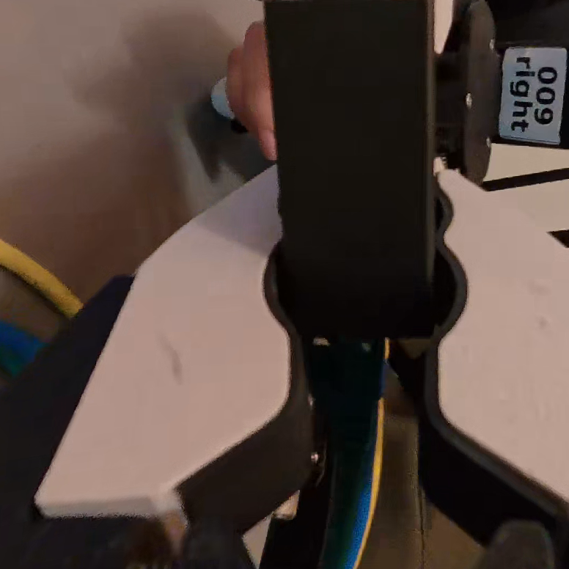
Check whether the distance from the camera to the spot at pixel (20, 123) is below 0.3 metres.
Yes.

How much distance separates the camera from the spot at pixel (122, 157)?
0.226 metres.

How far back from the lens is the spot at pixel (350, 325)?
0.098 metres.

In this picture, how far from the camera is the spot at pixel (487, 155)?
0.240 metres.

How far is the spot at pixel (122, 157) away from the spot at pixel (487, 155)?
0.147 metres.

